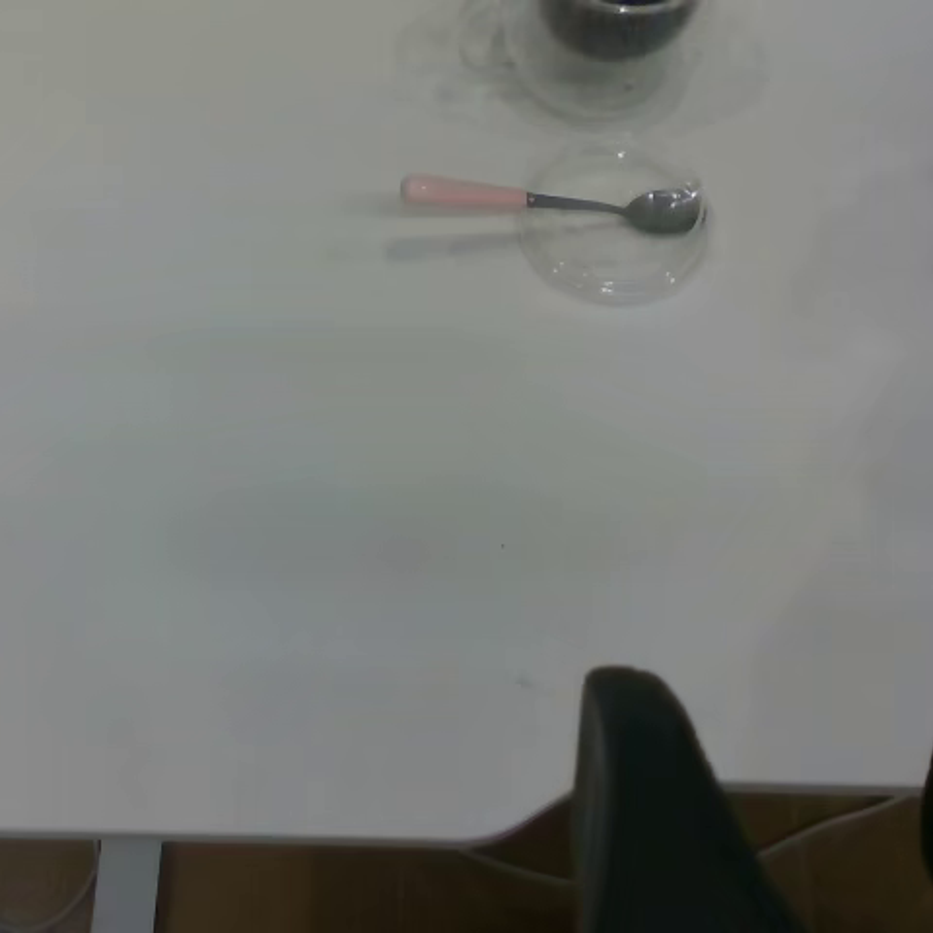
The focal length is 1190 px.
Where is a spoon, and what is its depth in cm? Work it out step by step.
Pixel: (669, 208)
Opposite edges: (402, 198), (699, 212)
Size in the image = √((699 − 402)² + (212 − 198)²) = 297 px
Real size ≈ 13.8 cm
Depth = focal length × real size / size in the image = 1190 × 13.8 / 297 = 55.3 cm
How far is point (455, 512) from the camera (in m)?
0.503
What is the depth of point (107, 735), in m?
0.467
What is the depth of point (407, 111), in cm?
59.8
